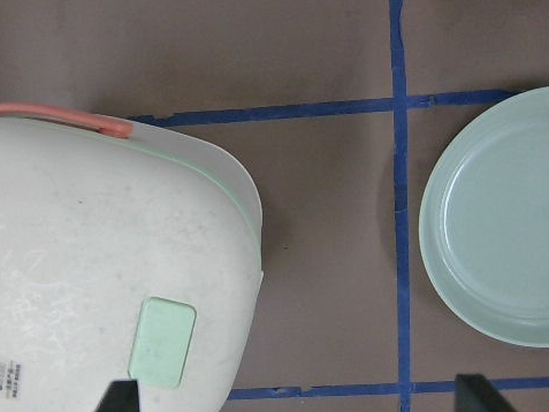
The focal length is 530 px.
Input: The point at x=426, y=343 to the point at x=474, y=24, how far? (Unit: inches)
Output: 10.2 inches.
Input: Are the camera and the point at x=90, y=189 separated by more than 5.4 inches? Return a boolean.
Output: True
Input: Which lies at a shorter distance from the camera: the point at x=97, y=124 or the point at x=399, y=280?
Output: The point at x=97, y=124.
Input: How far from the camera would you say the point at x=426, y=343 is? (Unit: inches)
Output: 17.9 inches.
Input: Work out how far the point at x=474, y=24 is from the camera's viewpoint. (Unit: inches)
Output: 15.7 inches.
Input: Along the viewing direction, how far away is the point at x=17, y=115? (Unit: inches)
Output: 10.9 inches.
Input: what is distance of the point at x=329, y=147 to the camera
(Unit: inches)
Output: 16.6 inches.
